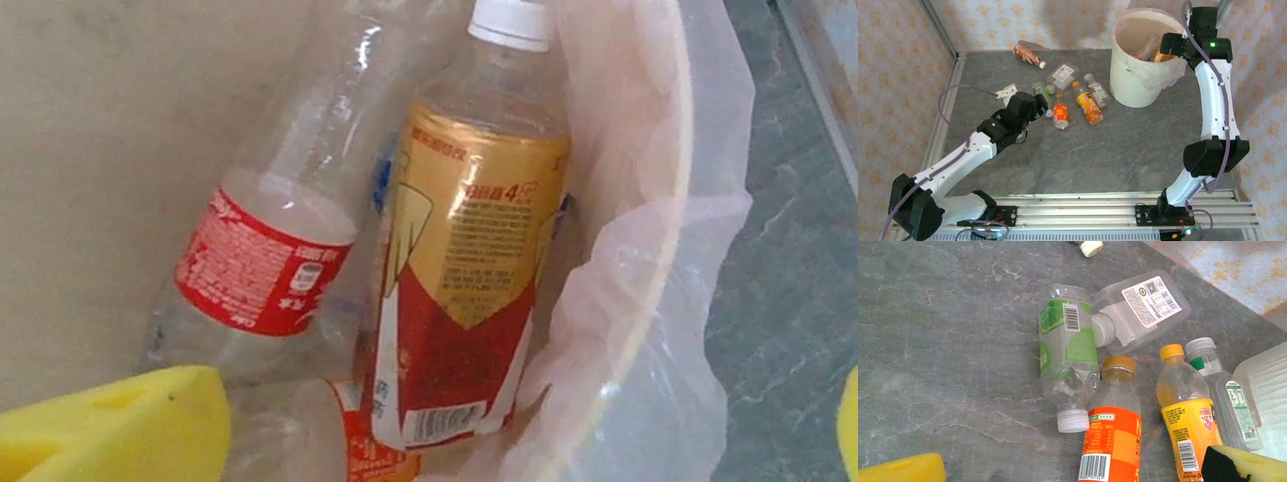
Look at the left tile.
Q1. What's the fingertip-to-target distance if the target is the white bin @ (661, 82) (mm)? Digits only.
A1. 88

Q2. What's the fingertip-to-target distance if the target is the gold-and-red bottle @ (475, 254) (mm)? Digits only.
A2. 148

